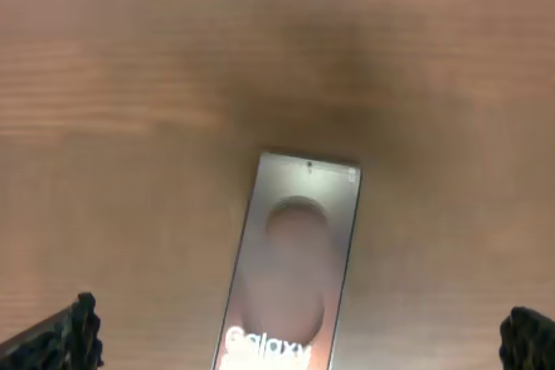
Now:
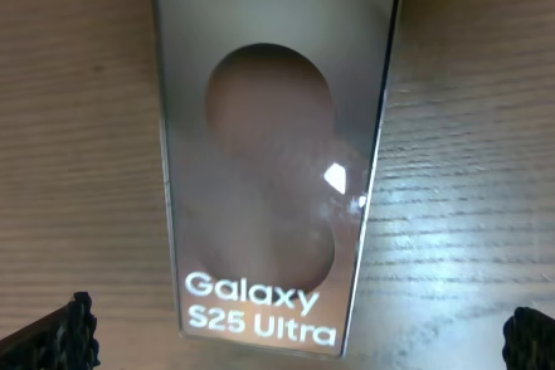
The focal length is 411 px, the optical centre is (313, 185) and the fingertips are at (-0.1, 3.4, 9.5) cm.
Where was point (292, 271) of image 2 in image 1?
[296, 330]
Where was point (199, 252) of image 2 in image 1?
[241, 312]
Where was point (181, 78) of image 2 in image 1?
[258, 206]
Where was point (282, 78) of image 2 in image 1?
[307, 219]
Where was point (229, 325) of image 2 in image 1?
out of view
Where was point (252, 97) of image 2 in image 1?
[290, 224]
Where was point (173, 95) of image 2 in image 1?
[251, 213]
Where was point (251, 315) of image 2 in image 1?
[264, 363]
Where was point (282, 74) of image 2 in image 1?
[307, 217]
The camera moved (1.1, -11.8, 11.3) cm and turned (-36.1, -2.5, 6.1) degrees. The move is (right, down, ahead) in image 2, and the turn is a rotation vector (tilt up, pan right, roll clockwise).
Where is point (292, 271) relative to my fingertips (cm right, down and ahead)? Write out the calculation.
Match in image 1: (296, 330)
Lens distortion: small
Corrected for the turn = (296, 330) rotated by (36.1, 2.5, -6.1) degrees = (316, 62)
Disparity in y = 62 - 271 = -209 px
Pixels from centre = 62 - 185 = -123 px
Depth = (focal length * move down - pixels from centre * move ahead) / disparity = (411 * (-11.8) - (-123) * 11.3) / (-209) = (-4849.8 - (-1389.9)) / (-209) = -3459.9 / (-209) = 16.6 cm
Right of the camera = (x - centre x) * depth / focal length = (292 - 313) * 16.6 / 411 = -0.8 cm
Down from the camera = (y - centre y) * depth / focal length = (271 - 185) * 16.6 / 411 = 3.5 cm
Offset = (right, down, depth) - fingertips = (-0.8, 3.5, 16.6) - (-0.1, 3.4, 9.5) = (-0.7, 0.1, 7.1) cm
Between the fingers? no
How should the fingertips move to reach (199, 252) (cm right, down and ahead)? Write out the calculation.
Match in image 1: (241, 312)
Lens distortion: small
Corrected for the turn = (241, 312) rotated by (36.1, 2.5, -6.1) degrees = (259, 51)
Disparity in y = 51 - 252 = -201 px
Pixels from centre = 51 - 185 = -134 px
Depth = (focal length * move down - pixels from centre * move ahead) / disparity = (411 * (-11.8) - (-134) * 11.3) / (-201) = (-4849.8 - (-1514.2)) / (-201) = -3335.6 / (-201) = 16.6 cm
Right of the camera = (x - centre x) * depth / focal length = (199 - 313) * 16.6 / 411 = -4.6 cm
Down from the camera = (y - centre y) * depth / focal length = (252 - 185) * 16.6 / 411 = 2.7 cm
Offset = (right, down, depth) - fingertips = (-4.6, 2.7, 16.6) - (-0.1, 3.4, 9.5) = (-4.5, -0.7, 7.1) cm
Between the fingers? no
